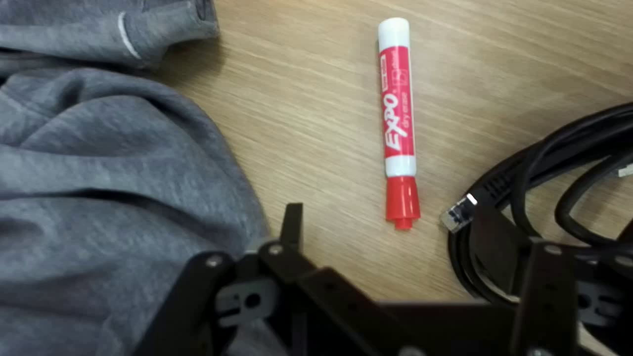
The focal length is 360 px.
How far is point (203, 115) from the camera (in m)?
0.197
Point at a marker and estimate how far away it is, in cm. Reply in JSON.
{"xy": [403, 204], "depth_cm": 19.1}
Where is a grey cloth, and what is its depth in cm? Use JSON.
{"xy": [128, 197], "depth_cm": 17.2}
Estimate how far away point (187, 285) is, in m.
0.100
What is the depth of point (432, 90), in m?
0.209
